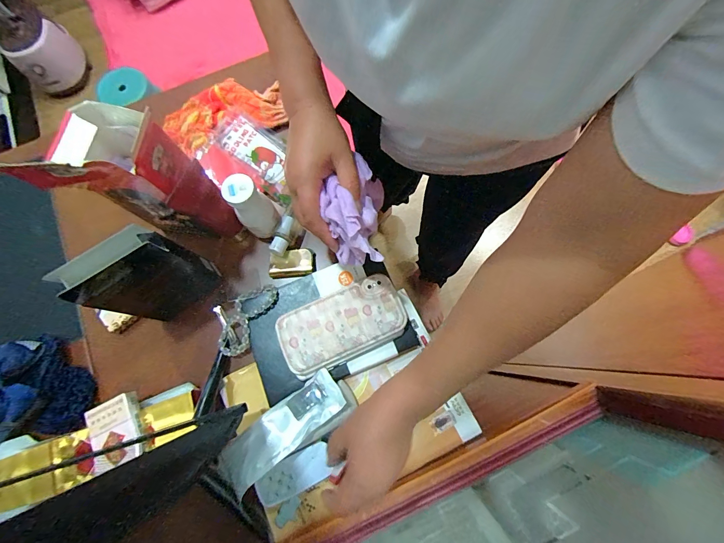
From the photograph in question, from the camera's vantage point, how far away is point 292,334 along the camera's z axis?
42.1cm

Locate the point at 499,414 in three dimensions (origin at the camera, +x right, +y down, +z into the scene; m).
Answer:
(0.176, 0.183, 0.421)

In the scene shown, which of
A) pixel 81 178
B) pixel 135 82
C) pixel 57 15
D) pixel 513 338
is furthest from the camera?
pixel 57 15

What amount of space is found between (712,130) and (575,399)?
34.2 centimetres

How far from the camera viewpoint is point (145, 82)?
1378mm

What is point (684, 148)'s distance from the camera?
6.39 inches

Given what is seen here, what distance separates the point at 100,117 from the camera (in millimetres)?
346

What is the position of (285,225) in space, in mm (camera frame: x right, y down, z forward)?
(-107, -65, 465)

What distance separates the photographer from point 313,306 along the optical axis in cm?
43.1

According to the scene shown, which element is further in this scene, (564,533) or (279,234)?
(279,234)

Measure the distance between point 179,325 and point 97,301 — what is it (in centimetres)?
12.1

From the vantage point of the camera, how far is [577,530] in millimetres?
275

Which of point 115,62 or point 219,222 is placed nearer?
point 219,222

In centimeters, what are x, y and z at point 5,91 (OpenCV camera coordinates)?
(-158.7, -80.1, 146.6)

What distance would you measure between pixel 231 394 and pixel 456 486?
292 mm

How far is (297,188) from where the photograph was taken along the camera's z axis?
1.136 feet

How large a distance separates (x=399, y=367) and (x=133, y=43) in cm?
200.0

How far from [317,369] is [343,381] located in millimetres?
38

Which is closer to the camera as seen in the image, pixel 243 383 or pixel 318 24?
pixel 318 24

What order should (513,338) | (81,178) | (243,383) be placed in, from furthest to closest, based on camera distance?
(243,383) → (81,178) → (513,338)

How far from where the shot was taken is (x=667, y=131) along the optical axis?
0.534 feet

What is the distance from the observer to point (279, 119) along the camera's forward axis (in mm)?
532

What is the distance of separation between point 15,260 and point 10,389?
37.3 centimetres
